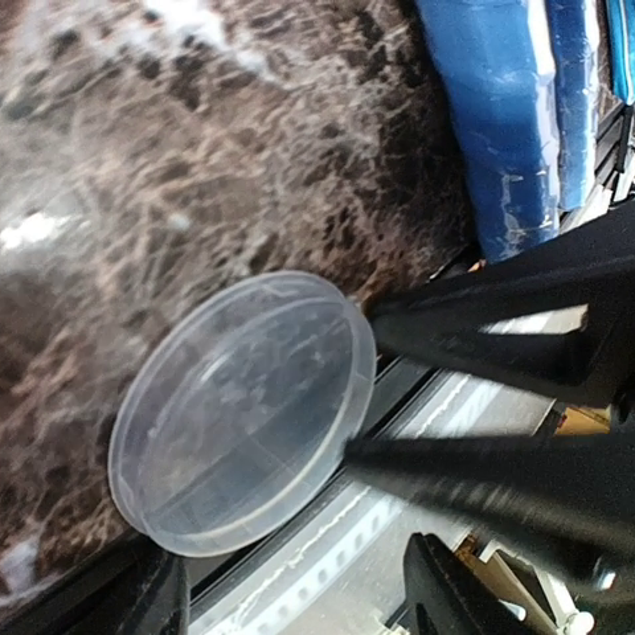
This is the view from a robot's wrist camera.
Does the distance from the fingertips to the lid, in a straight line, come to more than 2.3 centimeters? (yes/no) yes
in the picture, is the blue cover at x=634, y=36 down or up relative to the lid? up
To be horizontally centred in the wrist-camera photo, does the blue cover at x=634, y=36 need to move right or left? left
